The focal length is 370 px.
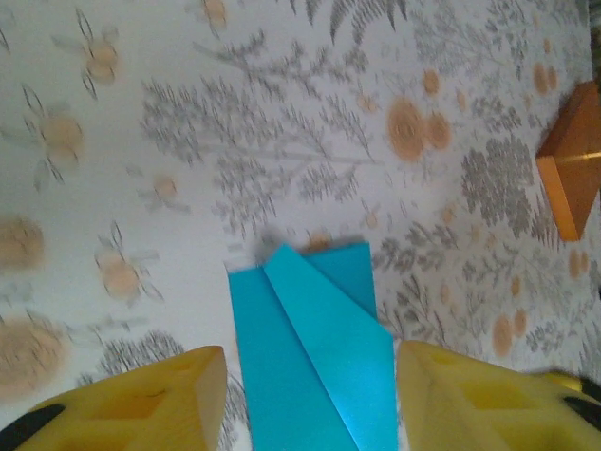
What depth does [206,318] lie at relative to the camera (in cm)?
17.1

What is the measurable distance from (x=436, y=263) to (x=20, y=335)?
0.837 ft

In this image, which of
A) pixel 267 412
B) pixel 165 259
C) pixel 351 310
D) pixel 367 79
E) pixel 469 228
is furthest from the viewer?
pixel 469 228

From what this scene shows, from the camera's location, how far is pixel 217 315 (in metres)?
0.174

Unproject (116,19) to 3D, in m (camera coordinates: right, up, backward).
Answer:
(-0.076, 0.085, -0.153)

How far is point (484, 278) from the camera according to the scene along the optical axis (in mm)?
328

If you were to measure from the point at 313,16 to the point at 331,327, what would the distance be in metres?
0.181

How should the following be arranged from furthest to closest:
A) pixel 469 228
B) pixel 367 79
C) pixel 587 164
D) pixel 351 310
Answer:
pixel 587 164 > pixel 469 228 > pixel 367 79 > pixel 351 310

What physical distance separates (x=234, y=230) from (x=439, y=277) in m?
0.178

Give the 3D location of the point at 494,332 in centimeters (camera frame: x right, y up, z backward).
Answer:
(17.8, -9.9, -33.4)

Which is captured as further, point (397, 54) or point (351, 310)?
point (397, 54)

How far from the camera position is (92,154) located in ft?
0.478

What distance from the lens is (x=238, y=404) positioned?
0.585 ft

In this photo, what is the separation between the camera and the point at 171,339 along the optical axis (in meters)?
0.161

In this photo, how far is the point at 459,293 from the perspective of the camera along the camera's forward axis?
0.301 m

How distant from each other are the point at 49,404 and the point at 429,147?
279 millimetres

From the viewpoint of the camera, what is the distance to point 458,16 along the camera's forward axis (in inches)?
12.67

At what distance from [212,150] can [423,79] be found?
19.2 cm

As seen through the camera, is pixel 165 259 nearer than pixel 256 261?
Yes

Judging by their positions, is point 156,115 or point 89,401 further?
point 156,115

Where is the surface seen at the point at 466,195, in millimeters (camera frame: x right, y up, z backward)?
(143, 26, -316)

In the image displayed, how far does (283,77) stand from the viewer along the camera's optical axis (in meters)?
0.204

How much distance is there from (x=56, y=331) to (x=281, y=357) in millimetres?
102
